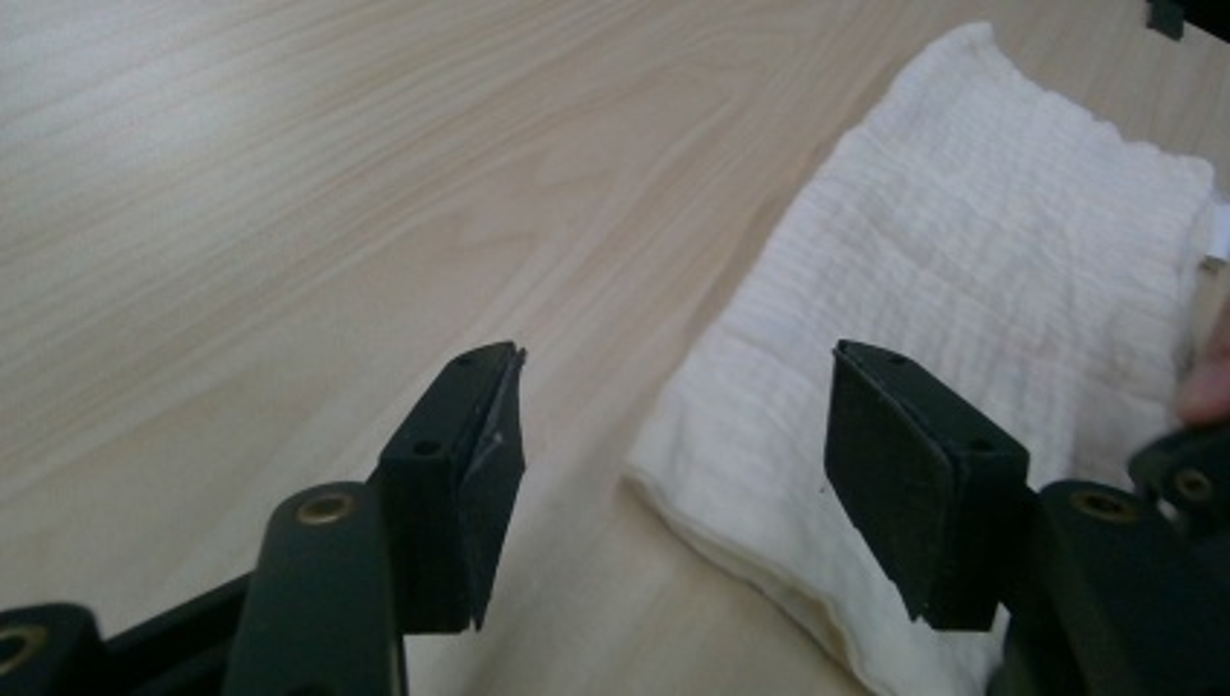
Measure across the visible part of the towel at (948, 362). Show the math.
Real size ≈ 12.8 cm
Edge pixels: (771, 239), (1121, 483)
Size in the image = √((1121 - 771)² + (483 - 239)²) = 427 px
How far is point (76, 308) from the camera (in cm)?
15.2
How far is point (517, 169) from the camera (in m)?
0.206
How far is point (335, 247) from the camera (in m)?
0.176
